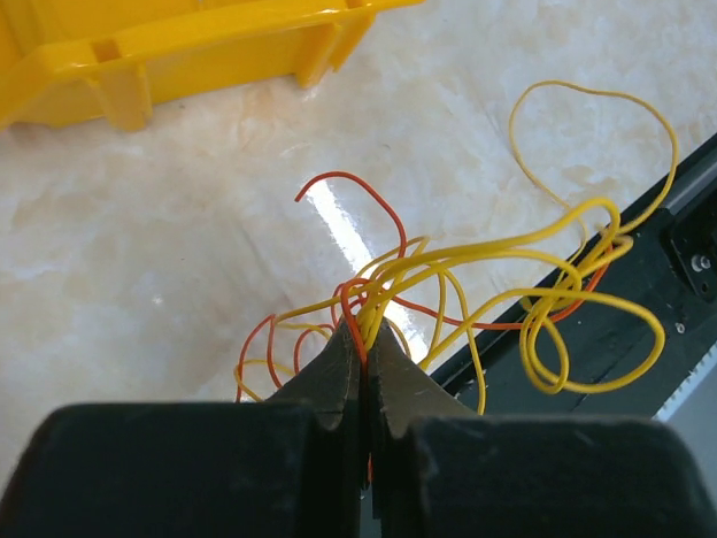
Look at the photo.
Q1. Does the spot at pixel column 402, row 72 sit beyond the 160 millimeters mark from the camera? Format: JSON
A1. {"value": true}

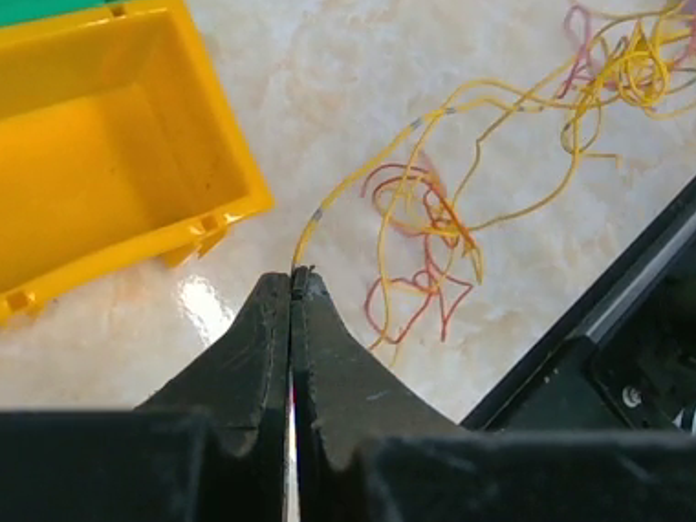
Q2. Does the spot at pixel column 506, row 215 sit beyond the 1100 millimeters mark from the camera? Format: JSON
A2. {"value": false}

